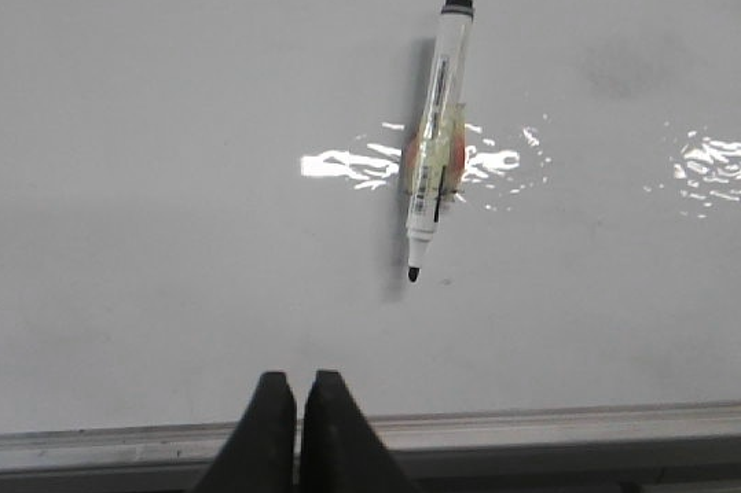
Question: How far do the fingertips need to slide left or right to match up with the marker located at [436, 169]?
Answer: For the marker located at [436, 169]: 6.6 cm right.

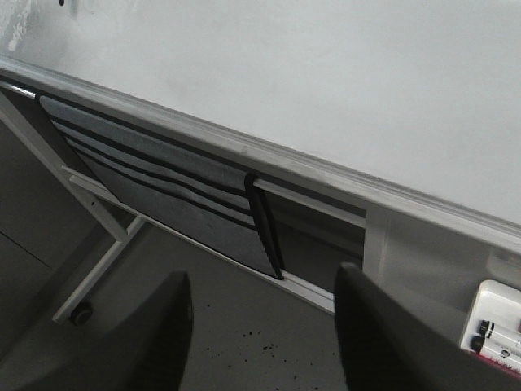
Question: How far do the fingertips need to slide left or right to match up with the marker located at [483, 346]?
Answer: For the marker located at [483, 346]: 19.1 cm right.

